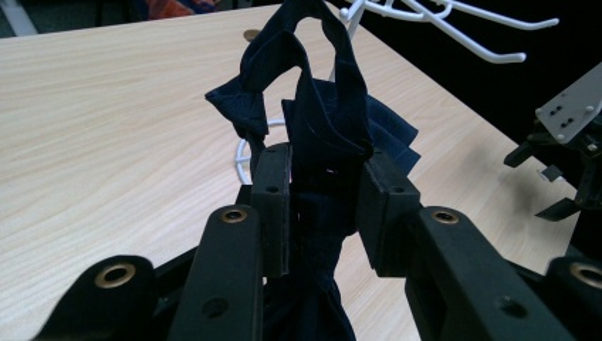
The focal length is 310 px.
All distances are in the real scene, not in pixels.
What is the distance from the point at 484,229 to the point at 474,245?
0.367 m

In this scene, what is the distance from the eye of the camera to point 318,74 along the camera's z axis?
0.481 m

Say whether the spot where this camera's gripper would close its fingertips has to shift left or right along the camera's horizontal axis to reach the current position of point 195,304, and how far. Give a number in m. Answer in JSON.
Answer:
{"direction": "left", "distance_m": 0.028}

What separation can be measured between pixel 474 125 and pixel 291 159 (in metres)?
0.511

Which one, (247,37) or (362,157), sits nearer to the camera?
(362,157)

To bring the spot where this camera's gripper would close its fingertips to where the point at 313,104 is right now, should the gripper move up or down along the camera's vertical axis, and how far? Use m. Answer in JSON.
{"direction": "up", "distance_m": 0.023}

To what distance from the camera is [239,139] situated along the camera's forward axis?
13.88 inches

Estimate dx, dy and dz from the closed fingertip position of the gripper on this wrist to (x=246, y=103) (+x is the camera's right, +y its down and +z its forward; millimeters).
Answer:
(-31, -28, 8)

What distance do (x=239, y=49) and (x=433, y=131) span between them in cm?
32.2

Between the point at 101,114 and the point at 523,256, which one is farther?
the point at 523,256

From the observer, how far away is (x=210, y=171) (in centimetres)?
31.6

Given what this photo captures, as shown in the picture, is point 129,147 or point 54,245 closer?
point 54,245

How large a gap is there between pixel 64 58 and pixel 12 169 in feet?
0.530

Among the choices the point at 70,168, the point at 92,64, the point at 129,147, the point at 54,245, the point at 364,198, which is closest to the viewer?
the point at 364,198

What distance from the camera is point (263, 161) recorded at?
100 millimetres

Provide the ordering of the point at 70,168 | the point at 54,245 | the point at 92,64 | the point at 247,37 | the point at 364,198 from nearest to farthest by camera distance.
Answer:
the point at 364,198
the point at 54,245
the point at 70,168
the point at 92,64
the point at 247,37

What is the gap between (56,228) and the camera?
0.242 meters

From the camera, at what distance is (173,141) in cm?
32.5

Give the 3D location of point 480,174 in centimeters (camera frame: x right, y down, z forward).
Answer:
(25.7, 0.5, 44.0)

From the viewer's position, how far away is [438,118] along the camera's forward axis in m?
0.499

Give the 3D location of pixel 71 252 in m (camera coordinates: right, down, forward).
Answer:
(-0.176, 0.063, 0.235)

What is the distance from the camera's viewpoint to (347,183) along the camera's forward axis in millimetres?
107

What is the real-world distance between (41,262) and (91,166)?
9.0 centimetres

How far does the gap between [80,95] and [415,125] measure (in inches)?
17.03

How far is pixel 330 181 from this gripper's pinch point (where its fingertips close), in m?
0.004

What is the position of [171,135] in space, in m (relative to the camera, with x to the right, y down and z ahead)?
(-0.139, -0.038, 0.329)

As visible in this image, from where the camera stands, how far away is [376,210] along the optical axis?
8.4cm
